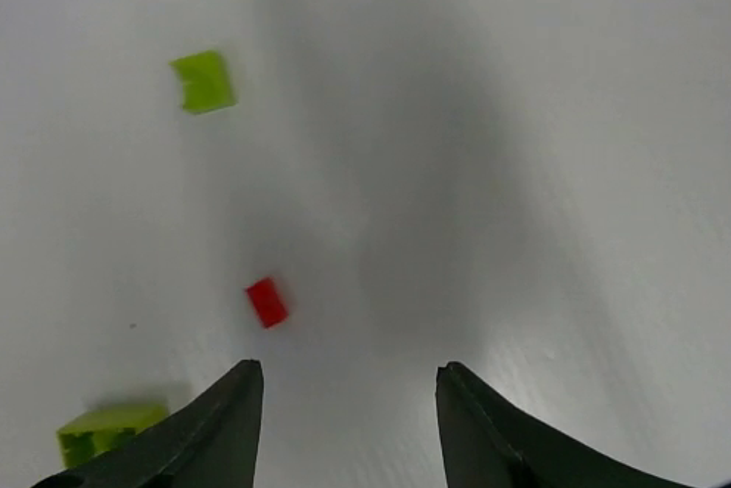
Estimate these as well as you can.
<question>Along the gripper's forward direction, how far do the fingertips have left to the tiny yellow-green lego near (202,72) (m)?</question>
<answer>0.099 m more.</answer>
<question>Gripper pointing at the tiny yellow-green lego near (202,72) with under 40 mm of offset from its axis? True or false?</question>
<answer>false</answer>
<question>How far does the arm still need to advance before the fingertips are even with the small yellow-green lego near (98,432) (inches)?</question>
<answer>About 0.6 in along the axis.</answer>
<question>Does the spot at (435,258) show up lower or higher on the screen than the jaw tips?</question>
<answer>In the photo, the spot at (435,258) appears higher than the jaw tips.</answer>
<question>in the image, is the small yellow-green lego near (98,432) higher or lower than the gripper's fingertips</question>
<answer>The small yellow-green lego near (98,432) is lower in the image.</answer>
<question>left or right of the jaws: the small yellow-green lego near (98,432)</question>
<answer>Left, I think.</answer>
